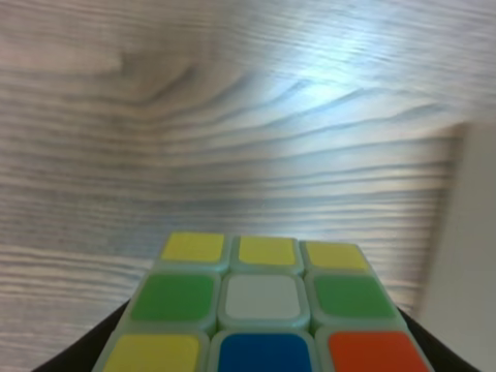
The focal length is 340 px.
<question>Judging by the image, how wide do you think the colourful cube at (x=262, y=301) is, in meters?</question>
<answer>roughly 0.018 metres</answer>
